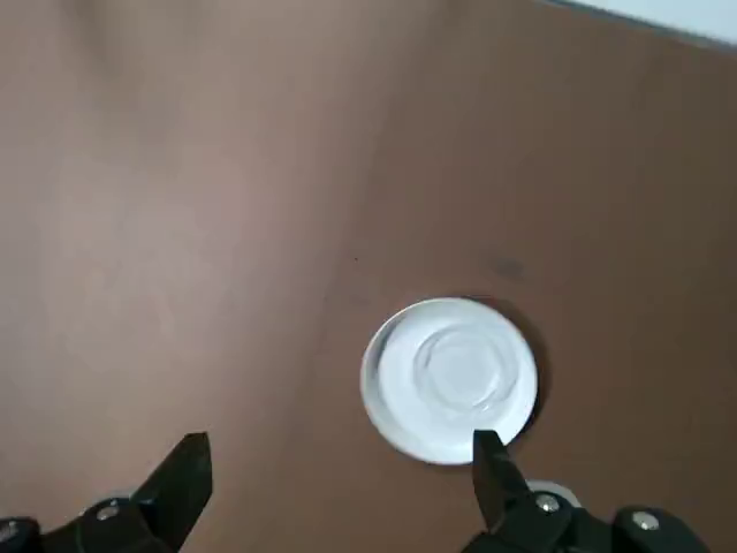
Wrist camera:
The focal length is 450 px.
Is the ringed dish @ (449, 378) less than 200 millimeters from the gripper's fingertips?
=> no
